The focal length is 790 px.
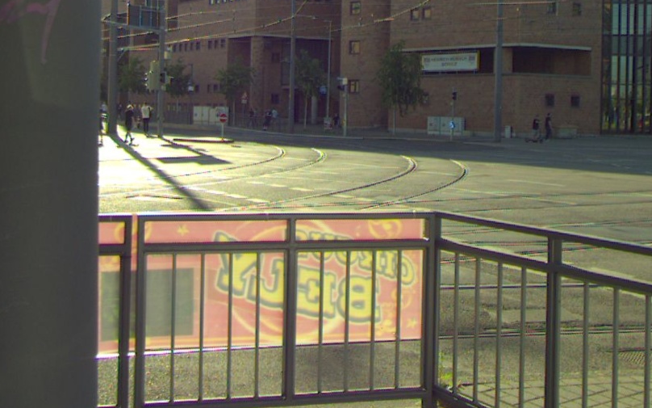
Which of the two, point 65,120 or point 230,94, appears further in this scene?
point 230,94

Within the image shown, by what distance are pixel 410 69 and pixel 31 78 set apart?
5742 cm

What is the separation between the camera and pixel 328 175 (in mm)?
17177

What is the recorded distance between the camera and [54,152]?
176 centimetres

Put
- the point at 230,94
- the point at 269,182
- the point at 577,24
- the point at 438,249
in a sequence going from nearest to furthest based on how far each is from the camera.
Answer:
the point at 438,249 < the point at 269,182 < the point at 577,24 < the point at 230,94

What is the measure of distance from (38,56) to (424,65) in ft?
227

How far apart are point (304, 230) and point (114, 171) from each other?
8063mm

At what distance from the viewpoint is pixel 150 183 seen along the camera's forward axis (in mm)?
14516

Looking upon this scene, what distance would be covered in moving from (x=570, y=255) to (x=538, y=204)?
458 centimetres

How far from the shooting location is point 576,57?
61802mm

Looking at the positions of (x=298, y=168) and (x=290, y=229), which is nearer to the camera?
(x=290, y=229)

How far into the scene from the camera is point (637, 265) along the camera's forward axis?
8.48 meters

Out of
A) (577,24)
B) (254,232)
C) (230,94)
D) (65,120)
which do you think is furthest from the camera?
(230,94)

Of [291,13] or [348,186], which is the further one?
[291,13]

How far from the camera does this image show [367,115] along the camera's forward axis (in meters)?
69.2

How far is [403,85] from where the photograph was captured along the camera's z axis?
2315 inches

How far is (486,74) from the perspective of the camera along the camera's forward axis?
5974 centimetres

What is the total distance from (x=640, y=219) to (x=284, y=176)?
7.24 metres

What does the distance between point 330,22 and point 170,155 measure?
58.5 metres

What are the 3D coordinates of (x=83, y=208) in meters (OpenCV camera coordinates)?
(-3.36, 0.08, 10.83)

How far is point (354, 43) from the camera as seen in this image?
68.8 metres

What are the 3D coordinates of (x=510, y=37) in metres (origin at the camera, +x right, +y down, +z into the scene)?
(13.22, -11.58, 58.03)

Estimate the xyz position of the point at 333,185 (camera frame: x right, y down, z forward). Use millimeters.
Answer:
(118, -362, 15405)
